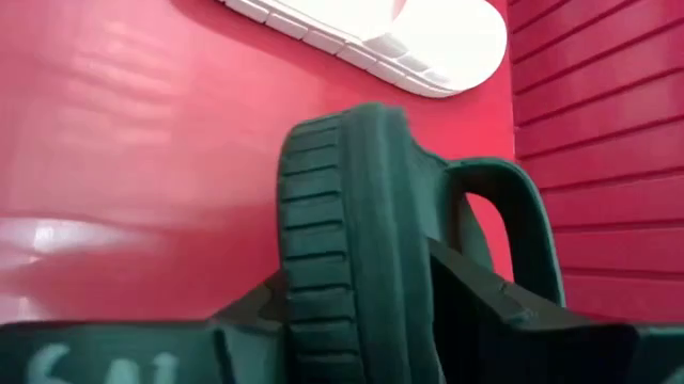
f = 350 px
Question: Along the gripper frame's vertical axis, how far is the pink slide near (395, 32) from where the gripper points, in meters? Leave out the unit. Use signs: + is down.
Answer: -0.077

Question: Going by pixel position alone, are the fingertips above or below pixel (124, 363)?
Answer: above

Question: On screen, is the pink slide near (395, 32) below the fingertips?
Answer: no

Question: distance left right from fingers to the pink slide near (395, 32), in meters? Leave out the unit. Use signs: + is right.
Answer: 0.020

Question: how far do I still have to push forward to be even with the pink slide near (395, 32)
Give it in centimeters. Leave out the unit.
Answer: 13.2

